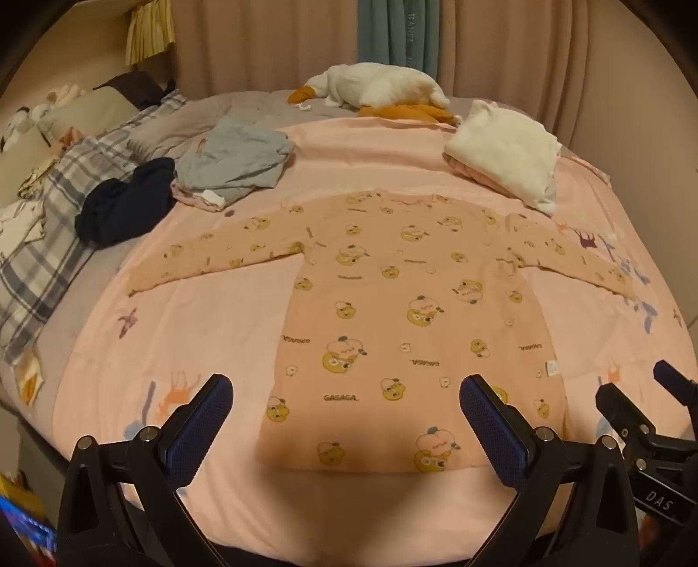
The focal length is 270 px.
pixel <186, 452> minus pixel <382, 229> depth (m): -0.374
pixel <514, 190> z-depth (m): 0.482
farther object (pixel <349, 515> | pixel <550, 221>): pixel <550, 221>
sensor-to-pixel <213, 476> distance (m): 0.203
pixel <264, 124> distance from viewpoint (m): 0.713
